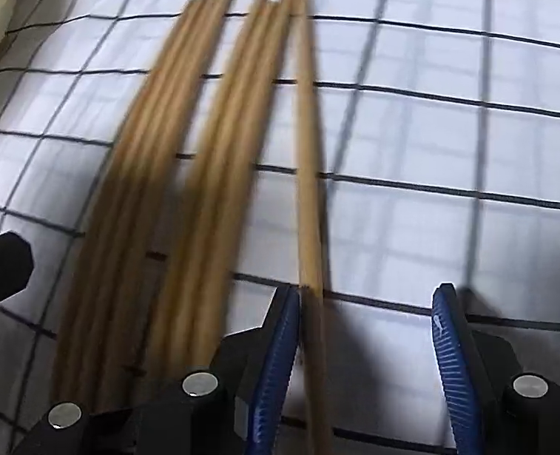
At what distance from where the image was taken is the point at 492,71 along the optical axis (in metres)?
0.15

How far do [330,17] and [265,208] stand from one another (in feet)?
0.31

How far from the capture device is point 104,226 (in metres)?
0.16

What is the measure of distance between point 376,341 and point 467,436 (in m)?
0.05

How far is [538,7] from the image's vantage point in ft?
0.52

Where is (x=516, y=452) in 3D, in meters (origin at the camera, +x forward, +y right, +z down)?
(0.063, 0.038, 0.039)

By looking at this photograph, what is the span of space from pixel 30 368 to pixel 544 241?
182mm

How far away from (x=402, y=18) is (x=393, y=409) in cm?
15.2

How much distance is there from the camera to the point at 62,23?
234 mm

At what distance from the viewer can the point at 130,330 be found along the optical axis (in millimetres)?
140

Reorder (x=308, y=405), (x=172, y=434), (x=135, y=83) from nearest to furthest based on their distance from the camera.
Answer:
(x=172, y=434)
(x=308, y=405)
(x=135, y=83)

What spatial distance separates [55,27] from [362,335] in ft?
0.81

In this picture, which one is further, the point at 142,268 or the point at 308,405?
the point at 142,268

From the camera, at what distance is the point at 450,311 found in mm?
102

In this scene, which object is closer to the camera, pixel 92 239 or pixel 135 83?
pixel 92 239

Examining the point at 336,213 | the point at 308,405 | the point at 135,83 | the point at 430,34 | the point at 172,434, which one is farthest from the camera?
the point at 135,83

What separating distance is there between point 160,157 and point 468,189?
0.11 metres

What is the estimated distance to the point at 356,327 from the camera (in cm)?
12.6

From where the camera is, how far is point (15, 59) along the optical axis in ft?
0.75

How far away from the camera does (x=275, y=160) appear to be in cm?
15.6

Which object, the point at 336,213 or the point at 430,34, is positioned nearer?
the point at 336,213

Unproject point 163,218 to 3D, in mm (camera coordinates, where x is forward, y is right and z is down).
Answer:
(155, -41, -3)

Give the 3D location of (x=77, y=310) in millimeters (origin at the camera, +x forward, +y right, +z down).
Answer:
(148, -72, 30)
